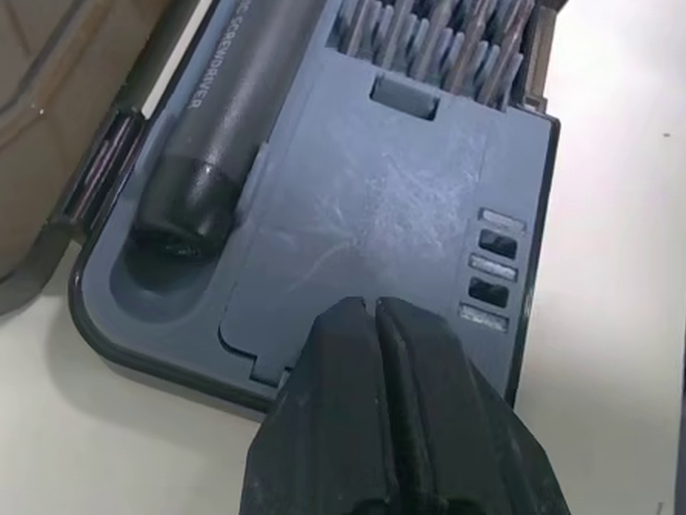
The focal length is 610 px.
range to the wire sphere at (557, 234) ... Not in the image.
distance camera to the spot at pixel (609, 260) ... 14.3 cm.
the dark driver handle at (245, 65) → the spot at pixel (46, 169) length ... 4.4 cm.
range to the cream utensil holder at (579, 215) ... Not in frame.
